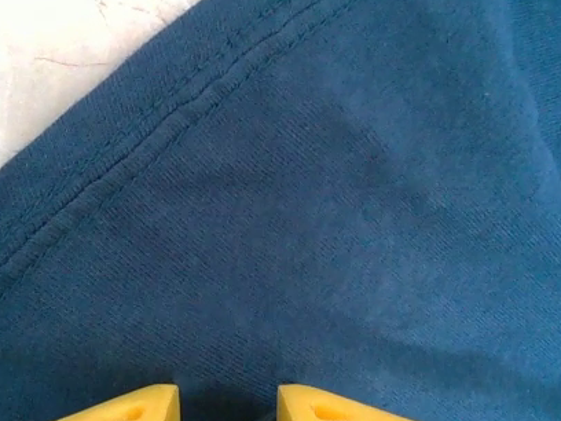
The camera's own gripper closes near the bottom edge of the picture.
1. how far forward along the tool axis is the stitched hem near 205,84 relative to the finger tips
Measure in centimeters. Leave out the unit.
2.4
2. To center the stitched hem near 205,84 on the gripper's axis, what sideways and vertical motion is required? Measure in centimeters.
0.4 to the left, then 5.1 up
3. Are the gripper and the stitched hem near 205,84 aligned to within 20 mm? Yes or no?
No.
